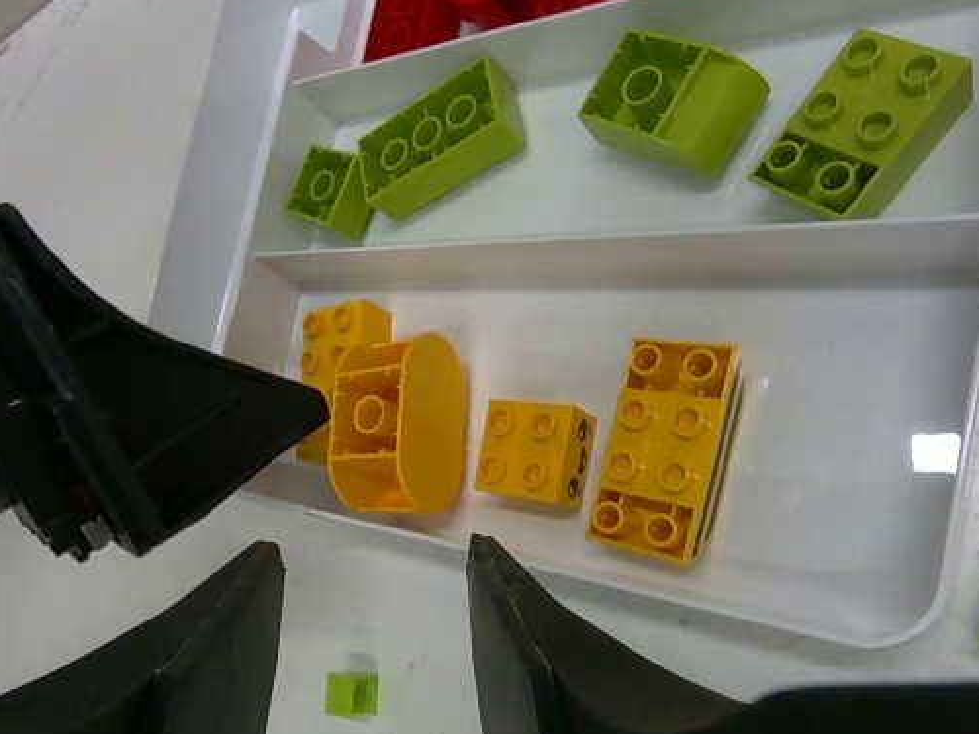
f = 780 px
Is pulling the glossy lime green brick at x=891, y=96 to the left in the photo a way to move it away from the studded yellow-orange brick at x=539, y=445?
No
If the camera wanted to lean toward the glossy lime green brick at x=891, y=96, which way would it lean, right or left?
Right
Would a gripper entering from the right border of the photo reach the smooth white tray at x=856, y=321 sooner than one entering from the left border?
Yes
